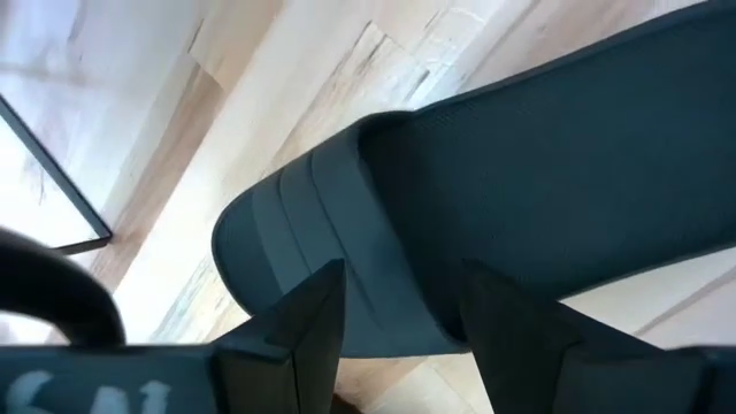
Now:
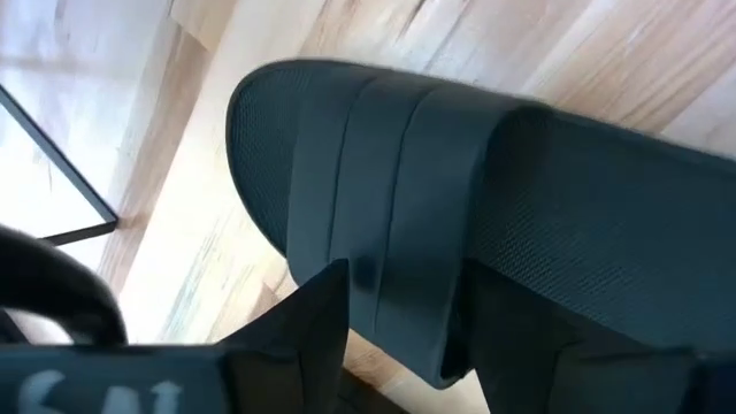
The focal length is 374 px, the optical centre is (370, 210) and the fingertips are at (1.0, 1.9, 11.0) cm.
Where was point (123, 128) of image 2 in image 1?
[128, 148]
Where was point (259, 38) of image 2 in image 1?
[276, 86]
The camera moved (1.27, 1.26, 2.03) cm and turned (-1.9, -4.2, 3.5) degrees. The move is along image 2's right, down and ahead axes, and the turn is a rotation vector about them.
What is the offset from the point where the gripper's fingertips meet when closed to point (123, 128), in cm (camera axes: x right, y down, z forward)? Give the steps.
Same point in image 1: (128, 148)
Lens distortion: small
With the camera's turn undone = (128, 148) rotated by (1.9, 4.2, -3.5) degrees = (161, 152)
Parallax in x = 161 − 123 = 38 px
Pixels from centre = 161 − 370 = -209 px
Depth = (focal length × move right − pixels from centre × move ahead) / parallax = (374 × 1.27 − (-209) × 2.03) / 38 = (474.98 − (-424.27)) / 38 = 899.25 / 38 = 23.7 cm
Right of the camera ≈ -15.9 cm
Down from the camera ≈ -5.3 cm
Offset = (right, down, depth) − fingertips = (-15.9, -5.3, 23.7) − (1.0, 1.9, 11.0) = (-16.9, -7.2, 12.7) cm
Between the fingers? no
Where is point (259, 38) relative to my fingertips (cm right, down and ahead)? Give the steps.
Same point in image 1: (276, 86)
Lens distortion: small
With the camera's turn undone = (276, 86) rotated by (1.9, 4.2, -3.5) degrees = (296, 79)
Parallax in y = 79 − 38 = 41 px
Pixels from centre = 79 − 210 = -131 px
Depth = (focal length × move down − pixels from centre × move ahead) / parallax = (374 × 1.26 − (-131) × 2.03) / 41 = (471.24 − (-265.93)) / 41 = 737.17 / 41 = 18.0 cm
Right of the camera = (x − centre x) × depth / focal length = (259 − 370) × 18.0 / 374 = -5.3 cm
Down from the camera = (y − centre y) × depth / focal length = (38 − 210) × 18.0 / 374 = -8.3 cm
Offset = (right, down, depth) − fingertips = (-5.3, -8.3, 18.0) − (1.0, 1.9, 11.0) = (-6.3, -10.2, 7.0) cm
Between the fingers? no
